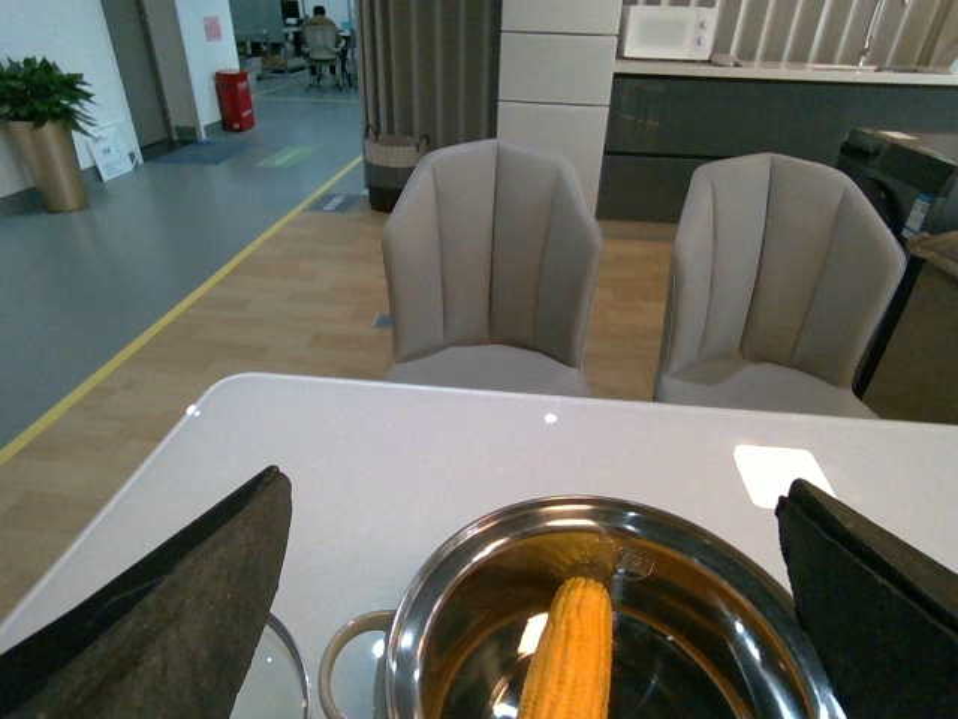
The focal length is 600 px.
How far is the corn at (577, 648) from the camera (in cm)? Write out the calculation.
True size ≈ 4.2 cm
Opposite edges: (537, 646), (610, 651)
Size in the image = sqrt((610 - 537)^2 + (651 - 646)^2) = 73 px
Depth = focal length * true size / size in the image = 600 * 4.2 / 73 = 34.5 cm
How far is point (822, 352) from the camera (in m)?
1.354
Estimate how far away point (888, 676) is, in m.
0.077
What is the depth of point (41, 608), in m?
0.489
